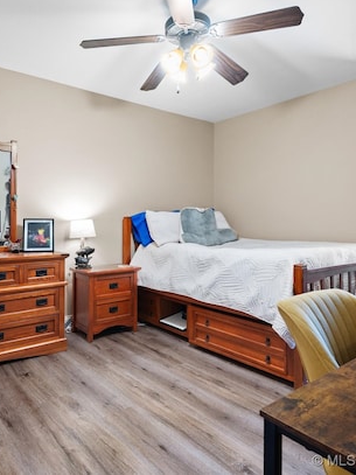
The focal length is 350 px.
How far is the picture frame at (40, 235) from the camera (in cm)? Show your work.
Endpoints: (38, 218), (38, 252)
Physical size ≈ 30.5 cm
Size in pixels = 252 − 218 = 34 px
Distance from the camera = focal length × physical size / size in pixels = 350 × 30.5 / 34 = 314.0 cm
